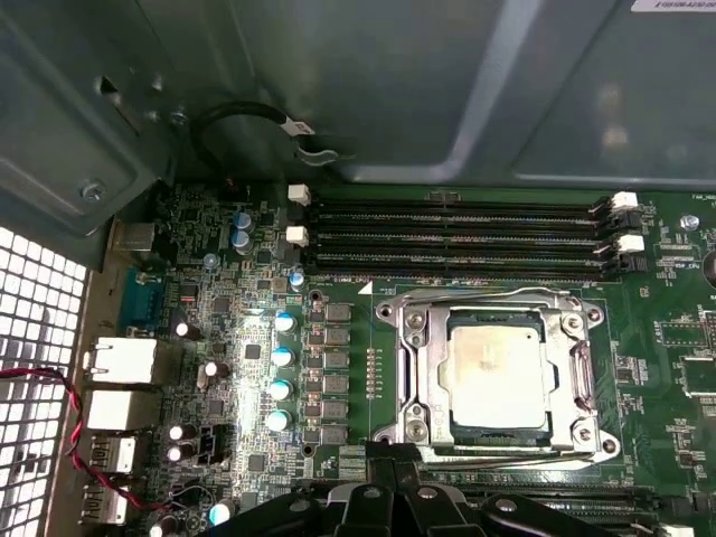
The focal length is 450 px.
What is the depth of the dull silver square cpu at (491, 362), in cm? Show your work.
Real size ≈ 4.2 cm
Edges: (491, 324), (491, 427)
Size in the image = 427 - 324 = 103 px
Distance from the camera = focal length · real size / size in the image = 450 · 4.2 / 103 = 18.3 cm
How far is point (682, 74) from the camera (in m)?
0.143
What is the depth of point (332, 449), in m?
0.186
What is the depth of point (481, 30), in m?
0.132
